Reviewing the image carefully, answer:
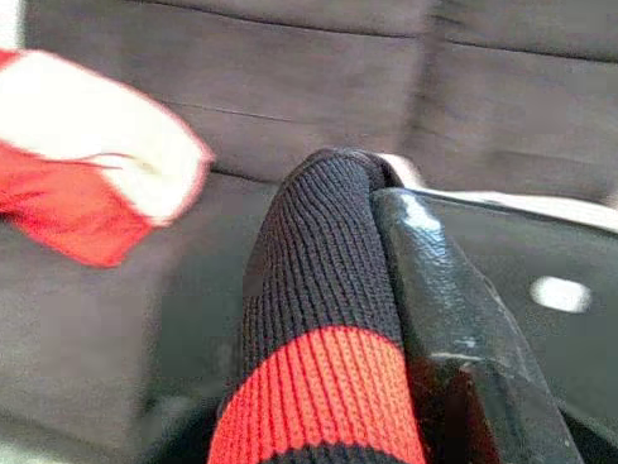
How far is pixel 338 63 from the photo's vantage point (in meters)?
0.923

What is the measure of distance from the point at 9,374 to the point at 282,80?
0.643 meters

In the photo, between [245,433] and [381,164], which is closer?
[245,433]

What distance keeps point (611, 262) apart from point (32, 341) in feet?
2.164

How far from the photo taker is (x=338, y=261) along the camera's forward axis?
0.066 metres

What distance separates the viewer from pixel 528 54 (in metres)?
0.901

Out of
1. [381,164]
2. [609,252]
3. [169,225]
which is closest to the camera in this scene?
[381,164]

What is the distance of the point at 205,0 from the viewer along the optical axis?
927mm

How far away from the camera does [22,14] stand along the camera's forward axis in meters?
1.013

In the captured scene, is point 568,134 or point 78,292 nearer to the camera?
point 78,292

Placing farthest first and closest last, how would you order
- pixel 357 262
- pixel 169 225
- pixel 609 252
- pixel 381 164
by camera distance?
1. pixel 169 225
2. pixel 609 252
3. pixel 381 164
4. pixel 357 262

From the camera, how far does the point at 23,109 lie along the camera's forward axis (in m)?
0.769

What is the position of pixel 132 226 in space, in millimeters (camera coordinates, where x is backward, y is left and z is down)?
(-772, 273, -8)

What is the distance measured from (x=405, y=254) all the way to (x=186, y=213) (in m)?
0.807

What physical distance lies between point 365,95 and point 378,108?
3.2 centimetres

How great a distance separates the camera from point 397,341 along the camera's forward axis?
0.063 metres

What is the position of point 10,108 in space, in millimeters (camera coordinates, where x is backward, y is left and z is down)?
(-765, 463, -192)

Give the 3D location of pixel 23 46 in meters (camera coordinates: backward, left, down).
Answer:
(-1.024, 0.594, -0.386)

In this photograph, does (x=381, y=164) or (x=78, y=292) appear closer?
(x=381, y=164)

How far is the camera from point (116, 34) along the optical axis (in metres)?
0.963

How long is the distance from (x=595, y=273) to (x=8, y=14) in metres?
1.172

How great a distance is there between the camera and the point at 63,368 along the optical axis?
649mm

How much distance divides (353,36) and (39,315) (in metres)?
0.690
